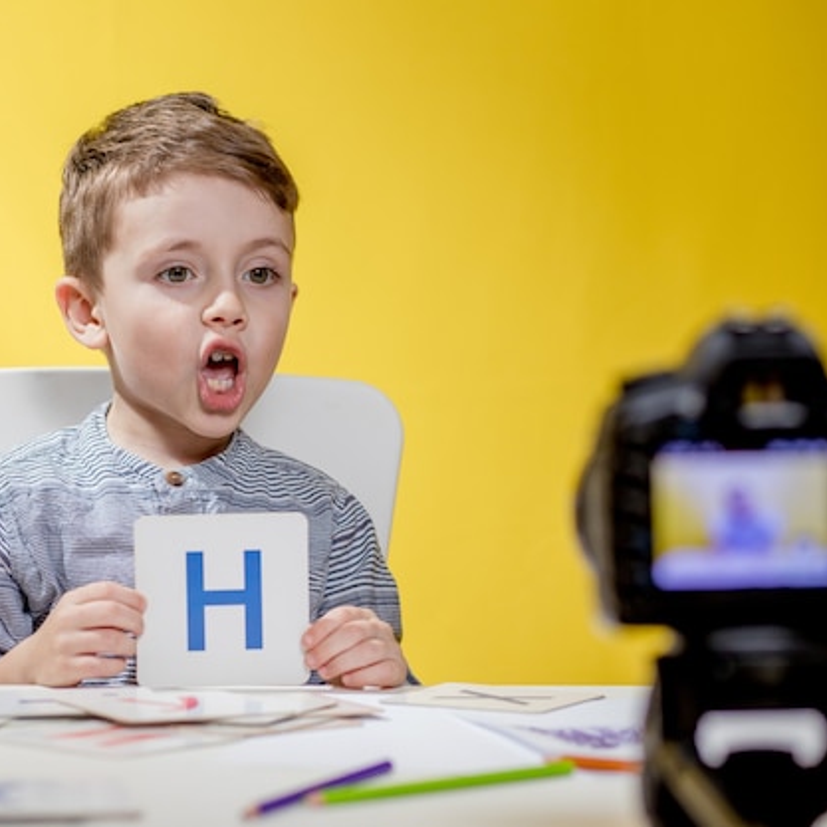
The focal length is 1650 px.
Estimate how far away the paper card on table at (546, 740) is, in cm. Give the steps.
Edges: (473, 722), (640, 730)
Physical size parallel to the image plane ≈ 9.3 cm
Apparent size = √((640 − 473)² + (730 − 722)²) = 167 px
Distance from the camera = focal length × physical size / apparent size = 1650 × 9.3 / 167 = 91.9 cm
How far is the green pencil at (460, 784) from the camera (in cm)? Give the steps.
Edges: (315, 799), (574, 766)
Physical size parallel to the image plane ≈ 11.9 cm
Apparent size = √((574 − 315)² + (799 − 766)²) = 261 px
Distance from the camera = focal length × physical size / apparent size = 1650 × 11.9 / 261 = 75.2 cm
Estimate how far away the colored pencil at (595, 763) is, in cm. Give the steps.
Edges: (560, 758), (640, 762)
Physical size parallel to the image plane ≈ 4.0 cm
Apparent size = √((640 − 560)² + (762 − 758)²) = 80 px
Distance from the camera = focal length × physical size / apparent size = 1650 × 4.0 / 80 = 82.5 cm
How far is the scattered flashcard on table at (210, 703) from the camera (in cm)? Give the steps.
Edges: (61, 702), (333, 702)
Physical size parallel to the image plane ≈ 16.6 cm
Apparent size = 333 − 61 = 272 px
Distance from the camera = focal length × physical size / apparent size = 1650 × 16.6 / 272 = 100.7 cm
